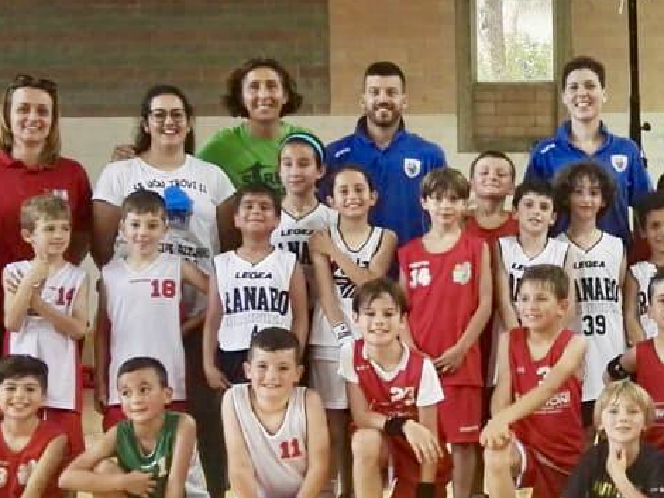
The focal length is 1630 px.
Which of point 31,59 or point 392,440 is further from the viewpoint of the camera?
point 31,59

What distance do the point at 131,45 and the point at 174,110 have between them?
1367 centimetres

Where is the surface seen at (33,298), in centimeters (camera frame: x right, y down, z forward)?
(-112, 18, 648)

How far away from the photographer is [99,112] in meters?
20.3

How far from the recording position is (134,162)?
699 centimetres

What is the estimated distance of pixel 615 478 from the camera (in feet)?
19.4

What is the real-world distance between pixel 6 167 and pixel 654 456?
286 cm

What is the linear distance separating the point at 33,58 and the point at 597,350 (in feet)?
48.7

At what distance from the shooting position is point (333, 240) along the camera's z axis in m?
6.71

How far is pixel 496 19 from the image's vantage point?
64.7 ft

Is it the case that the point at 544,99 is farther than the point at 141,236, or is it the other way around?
the point at 544,99

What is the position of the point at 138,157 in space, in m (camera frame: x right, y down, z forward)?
(-0.80, -0.39, 7.13)

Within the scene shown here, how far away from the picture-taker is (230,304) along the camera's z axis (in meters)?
6.65

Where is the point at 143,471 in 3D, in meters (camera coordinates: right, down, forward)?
(-0.69, 0.83, 6.29)

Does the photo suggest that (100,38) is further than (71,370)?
Yes

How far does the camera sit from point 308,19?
1999 cm

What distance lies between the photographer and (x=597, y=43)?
765 inches

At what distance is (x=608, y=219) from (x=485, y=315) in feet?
2.50

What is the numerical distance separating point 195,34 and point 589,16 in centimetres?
478

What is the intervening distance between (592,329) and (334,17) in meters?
13.8

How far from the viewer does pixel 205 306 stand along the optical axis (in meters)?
6.84
